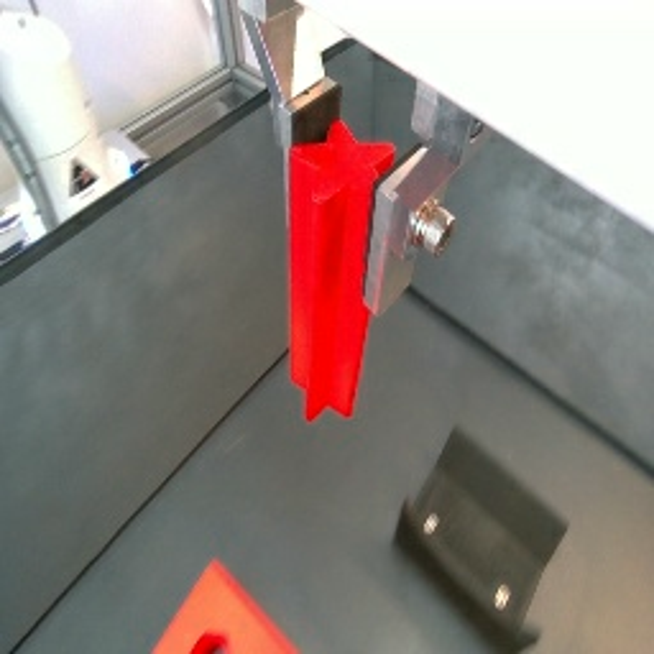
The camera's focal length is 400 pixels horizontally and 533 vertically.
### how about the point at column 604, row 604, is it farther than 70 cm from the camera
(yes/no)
No.

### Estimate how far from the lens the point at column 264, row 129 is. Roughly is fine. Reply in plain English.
In this image, the depth of the point at column 264, row 129 is roughly 50 cm.

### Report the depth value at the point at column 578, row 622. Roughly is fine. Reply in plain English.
The point at column 578, row 622 lies at roughly 36 cm from the camera.

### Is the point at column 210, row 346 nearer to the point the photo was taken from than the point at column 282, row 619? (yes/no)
No.

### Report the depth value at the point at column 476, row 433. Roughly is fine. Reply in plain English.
The point at column 476, row 433 has a depth from the camera of 45 cm.

